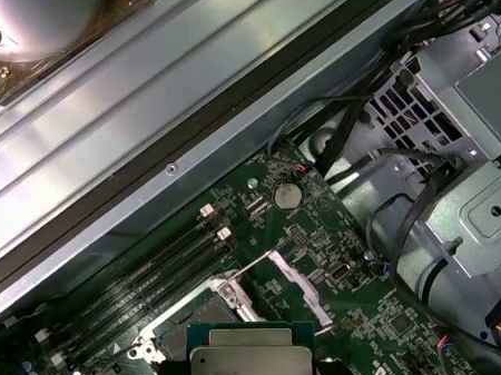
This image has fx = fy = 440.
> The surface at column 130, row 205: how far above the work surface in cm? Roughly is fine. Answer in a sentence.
Its height is 17cm.
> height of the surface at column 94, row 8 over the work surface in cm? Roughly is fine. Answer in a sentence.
Its height is 2cm.
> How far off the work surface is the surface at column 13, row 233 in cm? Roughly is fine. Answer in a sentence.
It's 0cm up.
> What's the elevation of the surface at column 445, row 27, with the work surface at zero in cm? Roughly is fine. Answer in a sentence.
Its height is 11cm.
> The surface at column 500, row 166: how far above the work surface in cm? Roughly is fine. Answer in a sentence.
Its height is 10cm.
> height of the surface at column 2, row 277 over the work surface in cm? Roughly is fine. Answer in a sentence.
It's 17cm up.
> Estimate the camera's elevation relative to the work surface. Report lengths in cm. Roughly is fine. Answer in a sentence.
It's 35cm up.
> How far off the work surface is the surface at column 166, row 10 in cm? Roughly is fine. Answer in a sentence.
Its height is 0cm.
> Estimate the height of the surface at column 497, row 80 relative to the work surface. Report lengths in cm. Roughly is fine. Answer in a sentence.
It's 10cm up.
